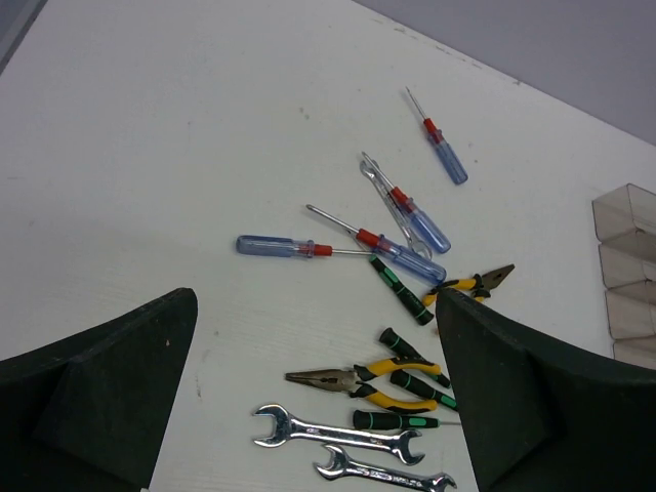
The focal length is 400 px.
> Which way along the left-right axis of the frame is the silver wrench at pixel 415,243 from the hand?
right
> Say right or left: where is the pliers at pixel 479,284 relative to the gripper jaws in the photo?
right
